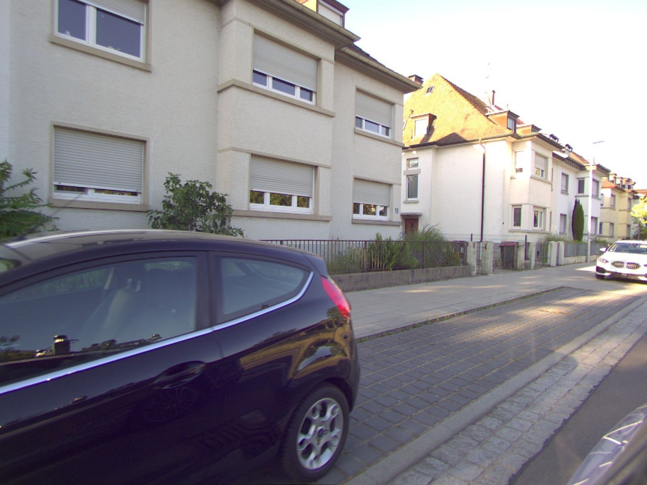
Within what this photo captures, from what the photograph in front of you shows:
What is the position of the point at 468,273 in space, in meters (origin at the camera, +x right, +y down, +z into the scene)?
(4.76, 0.99, 13.71)

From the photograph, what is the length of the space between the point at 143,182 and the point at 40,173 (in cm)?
202

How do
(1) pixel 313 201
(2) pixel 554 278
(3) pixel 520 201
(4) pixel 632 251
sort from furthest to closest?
(3) pixel 520 201, (4) pixel 632 251, (2) pixel 554 278, (1) pixel 313 201

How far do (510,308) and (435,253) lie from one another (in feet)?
13.7

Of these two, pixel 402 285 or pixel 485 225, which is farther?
pixel 485 225

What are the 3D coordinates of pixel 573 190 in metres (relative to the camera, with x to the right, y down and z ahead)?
(19.95, -4.00, 33.77)

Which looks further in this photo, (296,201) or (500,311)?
(296,201)

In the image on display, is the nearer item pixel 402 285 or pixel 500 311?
pixel 500 311

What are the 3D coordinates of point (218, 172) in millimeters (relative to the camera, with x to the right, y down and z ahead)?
(-2658, -1699, 9958)

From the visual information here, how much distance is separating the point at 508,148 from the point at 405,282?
1642cm

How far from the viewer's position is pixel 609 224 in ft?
149

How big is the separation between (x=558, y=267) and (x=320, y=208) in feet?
40.4

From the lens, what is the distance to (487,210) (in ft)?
80.1

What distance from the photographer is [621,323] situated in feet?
24.9

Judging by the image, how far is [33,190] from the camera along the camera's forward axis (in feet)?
23.6

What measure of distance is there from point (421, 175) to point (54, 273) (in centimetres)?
2650

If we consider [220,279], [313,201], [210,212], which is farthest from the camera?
[313,201]

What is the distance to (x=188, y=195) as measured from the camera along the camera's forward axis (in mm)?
8260

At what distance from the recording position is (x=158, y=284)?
308cm

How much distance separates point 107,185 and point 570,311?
984cm

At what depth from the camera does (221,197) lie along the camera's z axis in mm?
8802

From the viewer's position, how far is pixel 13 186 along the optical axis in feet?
22.3

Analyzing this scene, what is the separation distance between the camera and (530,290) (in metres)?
10.8
